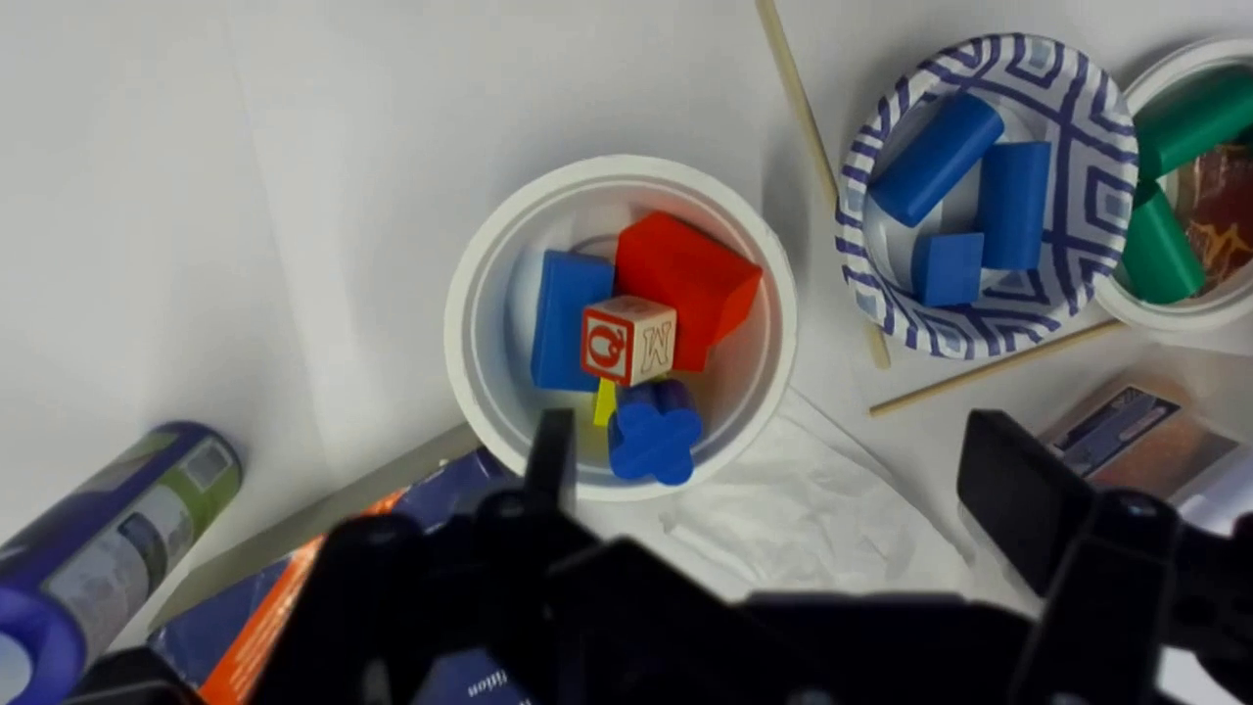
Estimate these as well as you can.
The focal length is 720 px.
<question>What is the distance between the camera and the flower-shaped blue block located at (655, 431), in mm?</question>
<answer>309 mm or so.</answer>
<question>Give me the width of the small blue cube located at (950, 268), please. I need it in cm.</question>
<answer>I'd say 3.4 cm.</answer>
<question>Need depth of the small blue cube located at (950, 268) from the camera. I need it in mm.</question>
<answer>It's 374 mm away.</answer>
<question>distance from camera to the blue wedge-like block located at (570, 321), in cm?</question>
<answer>Roughly 34.1 cm from the viewpoint.</answer>
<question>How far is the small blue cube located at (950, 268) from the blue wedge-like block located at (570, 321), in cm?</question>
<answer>Estimated: 20.0 cm.</answer>
